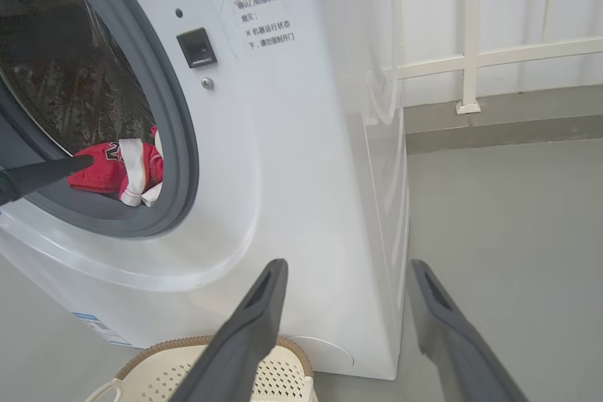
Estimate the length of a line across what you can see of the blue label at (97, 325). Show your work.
Physical size: about 10.1 cm
Edge pixels: (80, 312), (123, 345)
Size in the image = sqrt((123 - 80)^2 + (345 - 312)^2) = 54 px
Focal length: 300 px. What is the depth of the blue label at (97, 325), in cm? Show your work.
Distance from the camera = focal length * physical size / size in the image = 300 * 10.1 / 54 = 56.1 cm
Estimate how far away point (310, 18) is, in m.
0.153
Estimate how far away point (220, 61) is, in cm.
19.1
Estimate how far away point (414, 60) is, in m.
0.858
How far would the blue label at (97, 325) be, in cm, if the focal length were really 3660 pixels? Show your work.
Distance from the camera = focal length * physical size / size in the image = 3660 * 10.1 / 54 = 684.6 cm
